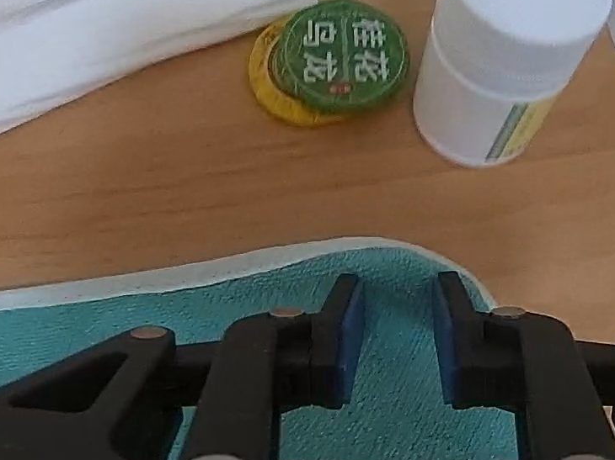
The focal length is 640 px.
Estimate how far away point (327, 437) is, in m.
0.156
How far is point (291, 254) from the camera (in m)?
0.177
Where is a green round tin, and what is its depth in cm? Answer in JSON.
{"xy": [338, 65], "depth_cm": 19.4}
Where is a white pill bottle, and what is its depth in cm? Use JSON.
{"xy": [506, 44], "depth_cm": 14.0}
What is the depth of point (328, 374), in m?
0.092
